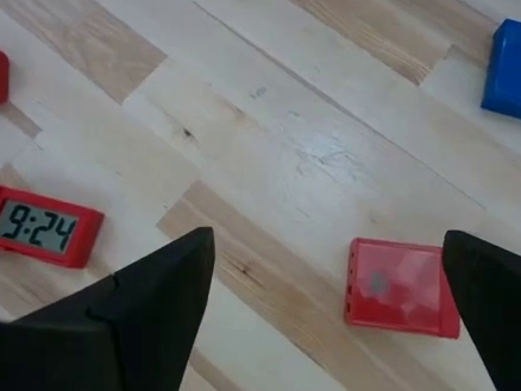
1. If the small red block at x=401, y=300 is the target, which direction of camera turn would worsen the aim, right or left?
Left.
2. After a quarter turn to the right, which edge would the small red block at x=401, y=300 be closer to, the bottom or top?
Bottom.
